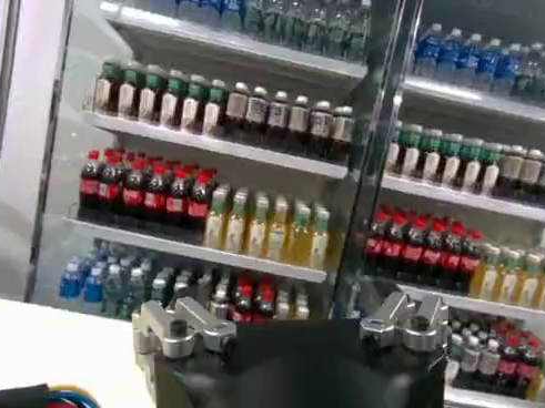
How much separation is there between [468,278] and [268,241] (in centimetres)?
73.5

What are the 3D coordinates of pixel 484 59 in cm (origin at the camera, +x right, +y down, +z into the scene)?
(72.6, -49.5, 124.3)

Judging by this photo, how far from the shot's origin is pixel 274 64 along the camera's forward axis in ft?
4.262

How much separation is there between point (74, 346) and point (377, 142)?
0.948 metres

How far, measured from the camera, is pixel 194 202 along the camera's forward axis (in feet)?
4.045

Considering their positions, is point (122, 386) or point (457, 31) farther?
point (457, 31)

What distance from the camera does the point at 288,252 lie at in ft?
4.138

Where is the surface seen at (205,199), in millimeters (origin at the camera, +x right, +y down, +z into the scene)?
(-224, -16, 1243)

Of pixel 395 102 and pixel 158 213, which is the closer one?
pixel 395 102

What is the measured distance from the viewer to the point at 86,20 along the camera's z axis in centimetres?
121.5

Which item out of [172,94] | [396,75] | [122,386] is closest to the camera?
[122,386]

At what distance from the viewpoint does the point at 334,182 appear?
1.396m

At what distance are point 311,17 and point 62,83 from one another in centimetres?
79.7

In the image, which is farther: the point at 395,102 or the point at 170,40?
the point at 170,40

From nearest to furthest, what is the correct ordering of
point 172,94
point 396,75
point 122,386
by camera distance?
point 122,386 < point 396,75 < point 172,94

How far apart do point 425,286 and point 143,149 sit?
1217 mm

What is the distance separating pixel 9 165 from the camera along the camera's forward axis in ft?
5.837

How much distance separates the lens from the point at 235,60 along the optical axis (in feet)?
4.457

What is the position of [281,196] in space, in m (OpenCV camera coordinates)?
(0.033, -0.026, 1.365)

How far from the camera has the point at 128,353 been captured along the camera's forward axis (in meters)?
0.435

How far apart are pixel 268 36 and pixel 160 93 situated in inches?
16.10

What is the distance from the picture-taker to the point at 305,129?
123.9cm

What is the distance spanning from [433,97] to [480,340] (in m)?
0.901
